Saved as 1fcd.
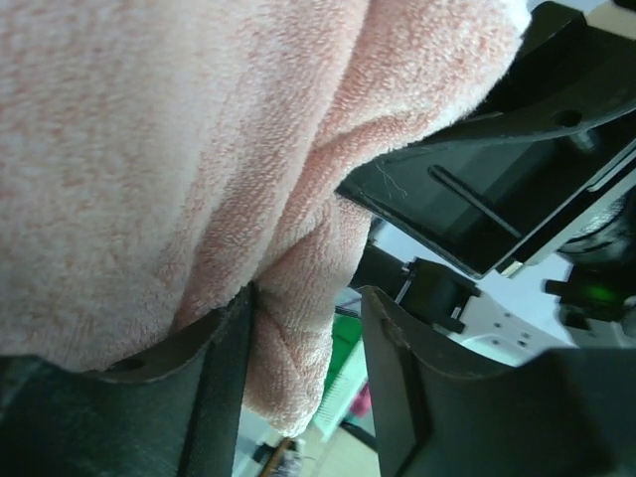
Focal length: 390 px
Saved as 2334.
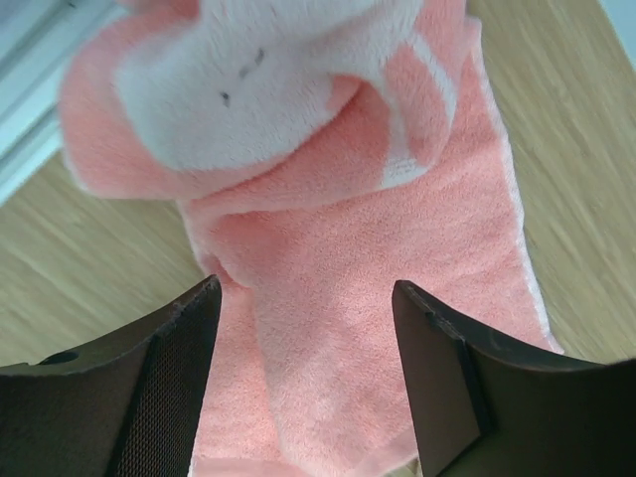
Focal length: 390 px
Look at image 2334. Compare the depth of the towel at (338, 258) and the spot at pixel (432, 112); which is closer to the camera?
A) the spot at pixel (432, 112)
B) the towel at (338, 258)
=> A) the spot at pixel (432, 112)
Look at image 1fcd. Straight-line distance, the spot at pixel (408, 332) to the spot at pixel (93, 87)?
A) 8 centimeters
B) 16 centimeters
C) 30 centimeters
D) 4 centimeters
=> A) 8 centimeters
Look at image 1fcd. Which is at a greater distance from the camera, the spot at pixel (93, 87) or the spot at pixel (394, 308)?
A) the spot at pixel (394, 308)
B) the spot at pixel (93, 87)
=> A) the spot at pixel (394, 308)
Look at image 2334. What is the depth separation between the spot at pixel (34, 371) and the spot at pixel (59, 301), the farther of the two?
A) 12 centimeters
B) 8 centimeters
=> A) 12 centimeters
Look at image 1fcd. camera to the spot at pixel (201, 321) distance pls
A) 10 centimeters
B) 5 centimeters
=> A) 10 centimeters
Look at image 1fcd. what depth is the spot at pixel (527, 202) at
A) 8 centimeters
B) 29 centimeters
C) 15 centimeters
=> C) 15 centimeters
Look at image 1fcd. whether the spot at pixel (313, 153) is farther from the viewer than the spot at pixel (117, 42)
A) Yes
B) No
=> A) Yes
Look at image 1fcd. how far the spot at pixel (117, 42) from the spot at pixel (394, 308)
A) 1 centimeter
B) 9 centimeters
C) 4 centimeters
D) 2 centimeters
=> B) 9 centimeters
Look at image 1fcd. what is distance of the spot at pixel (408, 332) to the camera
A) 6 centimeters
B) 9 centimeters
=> B) 9 centimeters
